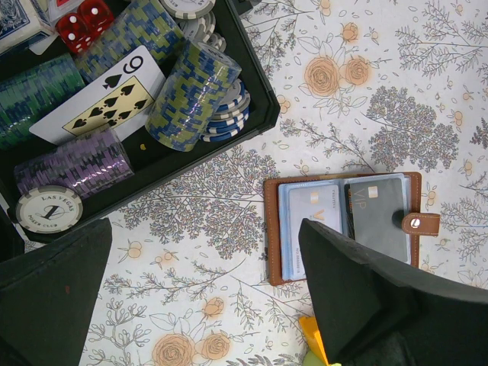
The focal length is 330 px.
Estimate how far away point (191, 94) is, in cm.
20.7
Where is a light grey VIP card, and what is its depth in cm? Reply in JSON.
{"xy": [314, 205], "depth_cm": 32.1}
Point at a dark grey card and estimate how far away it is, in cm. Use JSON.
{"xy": [377, 198], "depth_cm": 32.1}
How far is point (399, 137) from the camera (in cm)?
35.2
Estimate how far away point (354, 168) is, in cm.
34.0
